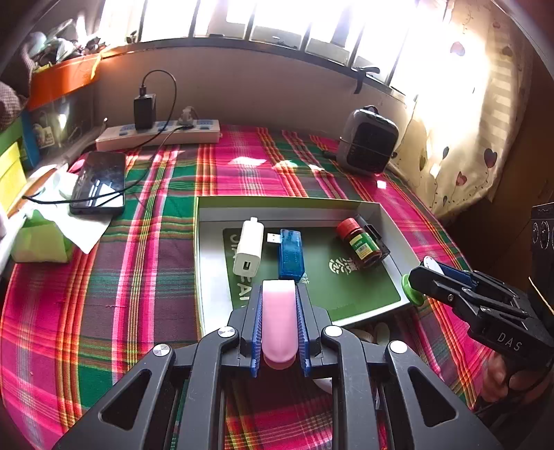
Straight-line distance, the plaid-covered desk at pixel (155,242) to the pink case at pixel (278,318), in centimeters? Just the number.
16
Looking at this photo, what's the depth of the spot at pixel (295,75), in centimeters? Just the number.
43
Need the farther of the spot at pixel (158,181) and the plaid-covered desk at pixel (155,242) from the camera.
spot at pixel (158,181)
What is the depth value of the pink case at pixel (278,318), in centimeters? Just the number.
10
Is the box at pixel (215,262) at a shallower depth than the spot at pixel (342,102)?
yes
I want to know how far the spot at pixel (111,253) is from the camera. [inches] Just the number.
7
